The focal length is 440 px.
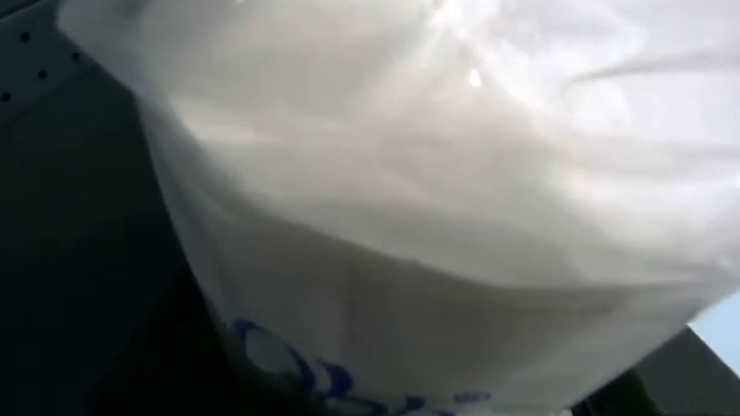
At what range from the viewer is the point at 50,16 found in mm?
268

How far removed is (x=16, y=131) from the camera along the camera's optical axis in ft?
0.836

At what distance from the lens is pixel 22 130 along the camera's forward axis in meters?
0.256

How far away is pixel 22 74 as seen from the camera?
0.845ft

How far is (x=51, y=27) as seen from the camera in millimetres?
270

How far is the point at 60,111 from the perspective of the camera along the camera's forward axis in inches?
10.61

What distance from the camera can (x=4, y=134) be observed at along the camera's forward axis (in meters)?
0.252

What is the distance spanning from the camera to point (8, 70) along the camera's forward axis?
250mm

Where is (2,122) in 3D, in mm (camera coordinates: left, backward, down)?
(216, -252, -50)

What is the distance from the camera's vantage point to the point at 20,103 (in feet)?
0.853
